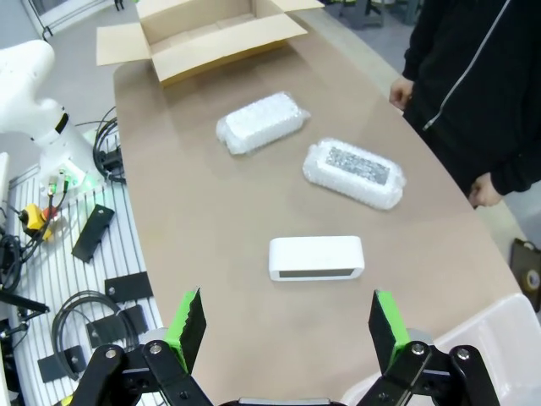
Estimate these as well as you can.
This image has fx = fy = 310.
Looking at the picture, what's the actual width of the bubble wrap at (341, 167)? Around 88 millimetres.
